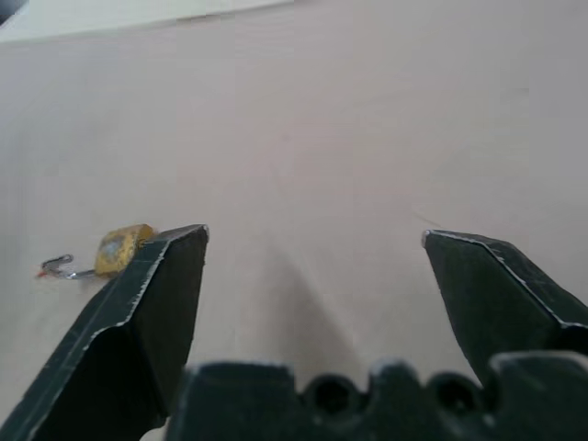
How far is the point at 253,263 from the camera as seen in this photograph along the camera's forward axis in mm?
146

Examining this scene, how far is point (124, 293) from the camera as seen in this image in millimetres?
61

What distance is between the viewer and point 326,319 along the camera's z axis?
0.123 metres

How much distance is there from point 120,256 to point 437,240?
132 mm

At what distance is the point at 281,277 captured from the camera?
139 mm

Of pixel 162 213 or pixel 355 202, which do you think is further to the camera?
pixel 162 213

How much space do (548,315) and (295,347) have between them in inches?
3.14

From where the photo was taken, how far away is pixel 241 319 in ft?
0.440

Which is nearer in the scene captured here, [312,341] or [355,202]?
[312,341]

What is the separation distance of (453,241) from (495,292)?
0.058ft

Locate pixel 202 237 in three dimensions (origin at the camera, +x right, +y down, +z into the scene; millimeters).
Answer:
(-24, 5, 102)

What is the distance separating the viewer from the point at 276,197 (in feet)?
0.530

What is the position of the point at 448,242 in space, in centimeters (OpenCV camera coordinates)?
(3.9, 0.5, 8.7)

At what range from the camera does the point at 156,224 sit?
176 mm

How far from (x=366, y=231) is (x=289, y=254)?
0.031 m

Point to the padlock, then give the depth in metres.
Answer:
(124, 249), 0.162 metres

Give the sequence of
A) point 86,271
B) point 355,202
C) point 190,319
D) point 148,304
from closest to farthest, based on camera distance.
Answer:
point 148,304 → point 190,319 → point 355,202 → point 86,271

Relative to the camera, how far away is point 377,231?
134 millimetres
